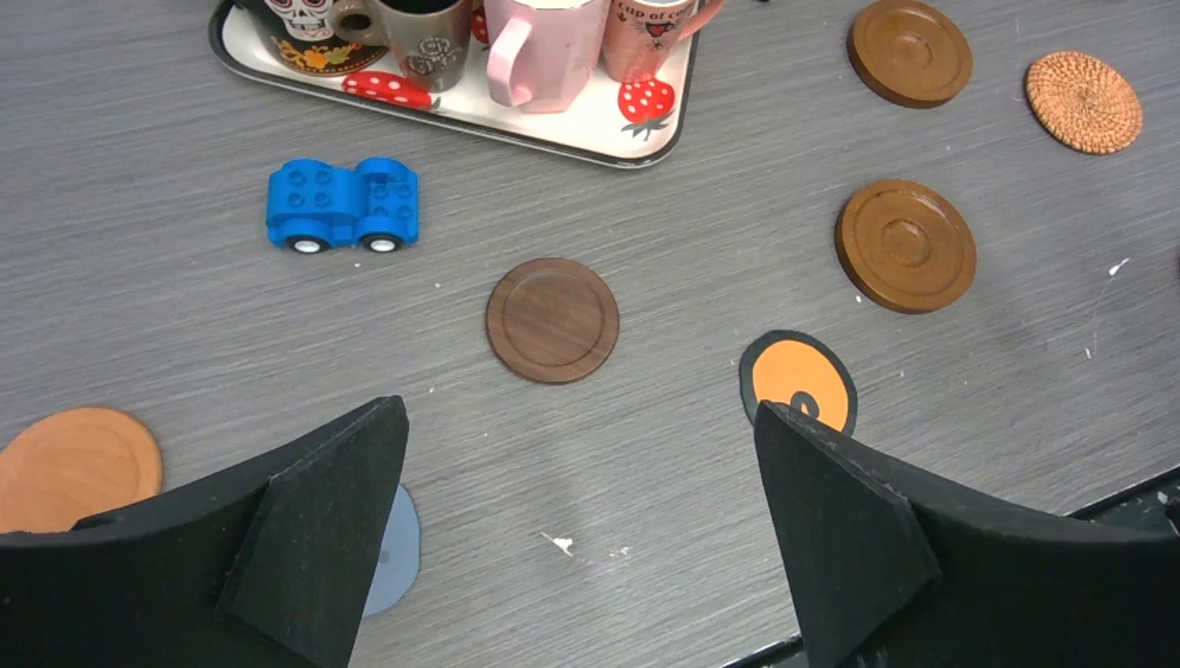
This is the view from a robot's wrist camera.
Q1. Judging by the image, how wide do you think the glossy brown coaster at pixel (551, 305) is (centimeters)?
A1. Approximately 8.8 cm.

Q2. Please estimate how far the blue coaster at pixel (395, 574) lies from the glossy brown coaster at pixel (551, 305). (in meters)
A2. Approximately 0.192 m.

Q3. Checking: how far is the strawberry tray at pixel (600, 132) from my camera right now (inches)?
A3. Approximately 18.0 in.

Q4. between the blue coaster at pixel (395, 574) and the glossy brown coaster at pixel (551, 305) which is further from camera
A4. The glossy brown coaster.

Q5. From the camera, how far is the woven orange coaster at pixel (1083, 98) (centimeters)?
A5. Approximately 52.9 cm.

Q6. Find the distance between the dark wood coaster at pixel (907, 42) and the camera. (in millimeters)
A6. Approximately 521 mm.

